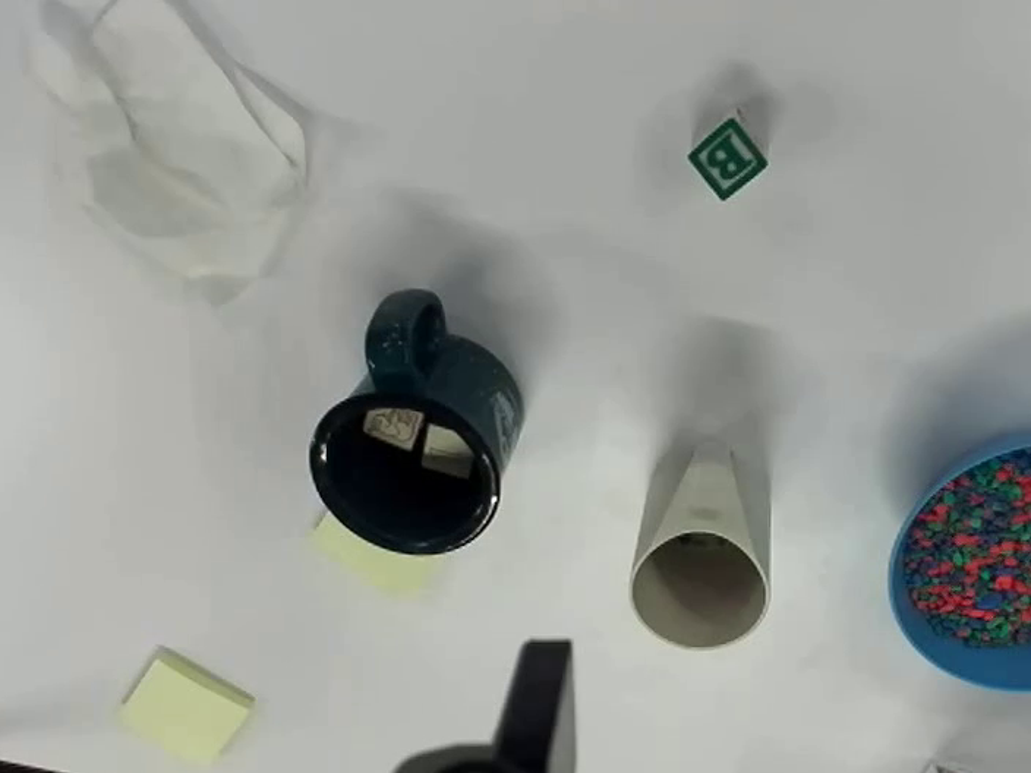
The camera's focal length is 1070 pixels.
Would the small block at [183, 707] be too wide to fit between fingers spread 100 millimeters apart?
(1) No
(2) Yes
-> 1
Choose right or left: which way should the small block at [183, 707] move to be centred horizontally in this photo?
(1) left
(2) right
-> 2
